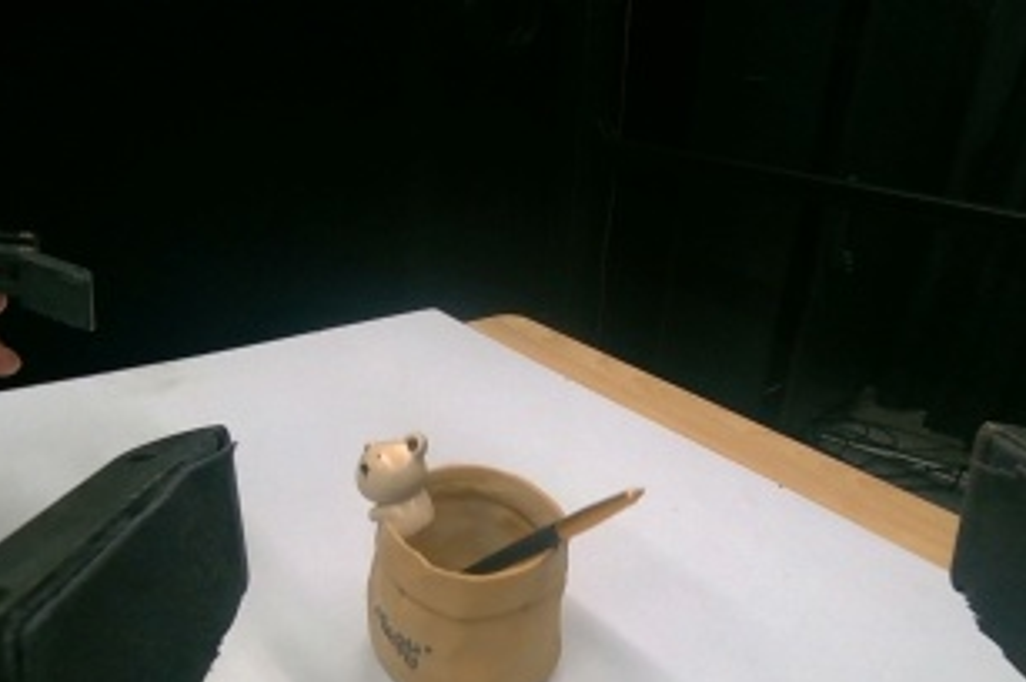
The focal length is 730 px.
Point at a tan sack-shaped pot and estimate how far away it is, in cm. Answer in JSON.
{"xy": [466, 630], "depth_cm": 26.3}
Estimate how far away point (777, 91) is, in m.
1.45
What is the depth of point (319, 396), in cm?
54.9
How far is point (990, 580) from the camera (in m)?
0.08
